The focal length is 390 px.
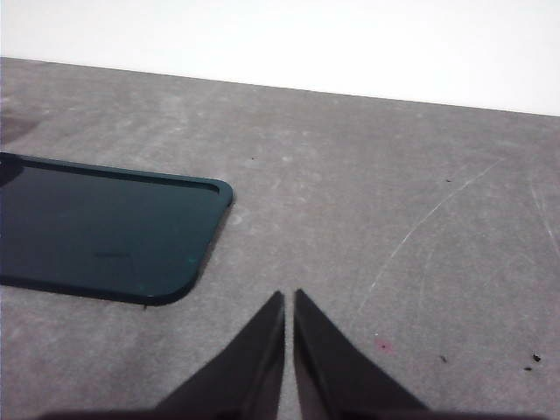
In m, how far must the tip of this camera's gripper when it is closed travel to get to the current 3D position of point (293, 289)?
0.169

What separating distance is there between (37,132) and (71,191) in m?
0.160

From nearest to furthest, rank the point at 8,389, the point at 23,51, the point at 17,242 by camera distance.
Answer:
the point at 8,389 → the point at 17,242 → the point at 23,51

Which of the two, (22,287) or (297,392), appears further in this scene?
(22,287)

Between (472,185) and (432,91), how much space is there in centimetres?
28.1

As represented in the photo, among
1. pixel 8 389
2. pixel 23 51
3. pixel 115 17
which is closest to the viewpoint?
pixel 8 389

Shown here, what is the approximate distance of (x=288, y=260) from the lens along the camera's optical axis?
315 millimetres

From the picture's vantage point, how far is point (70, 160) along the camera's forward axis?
1.384ft

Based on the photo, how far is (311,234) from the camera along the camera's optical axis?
1.138 ft

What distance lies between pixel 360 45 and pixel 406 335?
0.515 metres

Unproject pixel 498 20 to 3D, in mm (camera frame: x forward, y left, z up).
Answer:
(598, -319, 285)

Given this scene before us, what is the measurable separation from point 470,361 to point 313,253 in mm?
134

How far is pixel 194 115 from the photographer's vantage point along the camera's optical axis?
55.7cm

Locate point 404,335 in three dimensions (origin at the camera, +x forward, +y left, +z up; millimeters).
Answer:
(261, -78, -84)

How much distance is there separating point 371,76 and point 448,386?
1.776ft

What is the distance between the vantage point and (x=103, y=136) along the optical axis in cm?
47.9

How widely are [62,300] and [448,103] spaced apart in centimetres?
63.5

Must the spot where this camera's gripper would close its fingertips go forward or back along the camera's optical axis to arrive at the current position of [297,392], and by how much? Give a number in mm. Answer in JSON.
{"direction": "forward", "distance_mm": 98}

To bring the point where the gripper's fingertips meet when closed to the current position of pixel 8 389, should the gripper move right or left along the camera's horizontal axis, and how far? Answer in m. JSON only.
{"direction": "left", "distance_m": 0.150}

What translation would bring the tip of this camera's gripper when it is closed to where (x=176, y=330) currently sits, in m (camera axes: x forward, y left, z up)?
(0.128, 0.071, -0.048)

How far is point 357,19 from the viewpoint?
0.621 m

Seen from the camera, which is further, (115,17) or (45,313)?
(115,17)

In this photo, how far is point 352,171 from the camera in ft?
1.479

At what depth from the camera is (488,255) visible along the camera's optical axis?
1.114 ft

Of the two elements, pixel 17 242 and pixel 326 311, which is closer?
pixel 326 311

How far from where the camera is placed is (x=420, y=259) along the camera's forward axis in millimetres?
328

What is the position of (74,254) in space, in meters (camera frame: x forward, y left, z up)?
(0.297, 0.159, -0.034)
